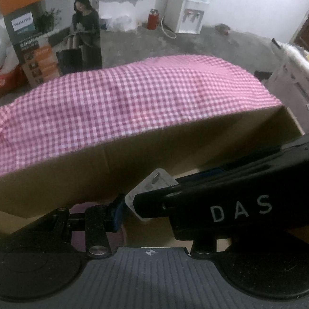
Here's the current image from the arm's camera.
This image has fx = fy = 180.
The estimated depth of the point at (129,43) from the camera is one thousand forty-one millimetres.
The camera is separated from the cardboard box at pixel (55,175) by one hundred nine millimetres.
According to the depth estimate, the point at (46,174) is one hundred three millimetres from the camera.
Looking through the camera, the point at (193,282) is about forty-five millimetres away.
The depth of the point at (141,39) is one thousand eighty millimetres.
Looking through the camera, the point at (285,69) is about four hundred twenty-three millimetres away.
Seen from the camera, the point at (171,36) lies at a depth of one thousand one hundred fifty-eight millimetres.
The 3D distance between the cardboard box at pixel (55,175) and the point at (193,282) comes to one hundred six millimetres.
